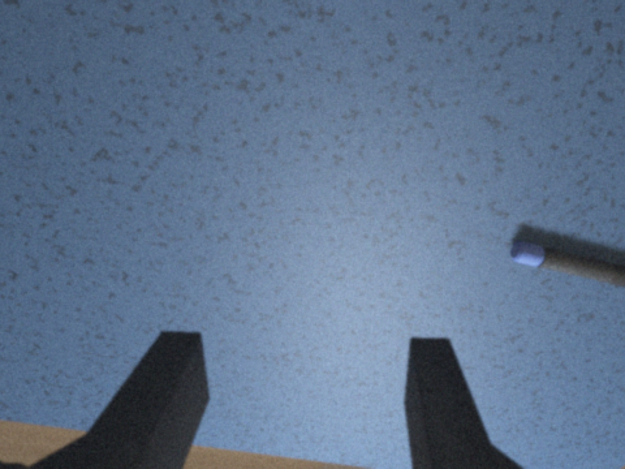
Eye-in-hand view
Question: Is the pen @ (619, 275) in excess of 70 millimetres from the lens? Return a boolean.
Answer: True

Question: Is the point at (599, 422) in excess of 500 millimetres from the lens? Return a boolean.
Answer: False

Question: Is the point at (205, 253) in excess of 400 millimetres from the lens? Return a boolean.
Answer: False

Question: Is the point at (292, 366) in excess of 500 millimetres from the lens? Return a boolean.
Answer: False

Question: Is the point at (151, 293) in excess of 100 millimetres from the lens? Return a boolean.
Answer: True

